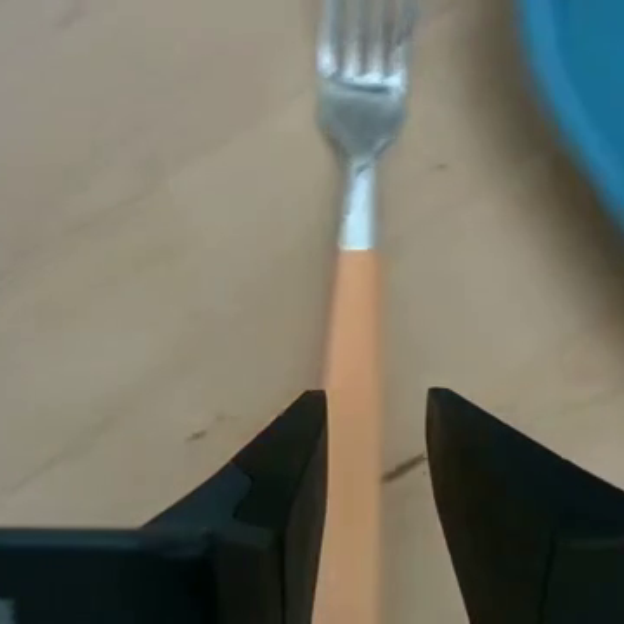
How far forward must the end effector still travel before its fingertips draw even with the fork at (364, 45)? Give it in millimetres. 73
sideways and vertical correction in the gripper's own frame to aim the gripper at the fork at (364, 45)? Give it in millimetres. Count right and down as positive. 3, -73
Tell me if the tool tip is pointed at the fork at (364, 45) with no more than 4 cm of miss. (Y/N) N
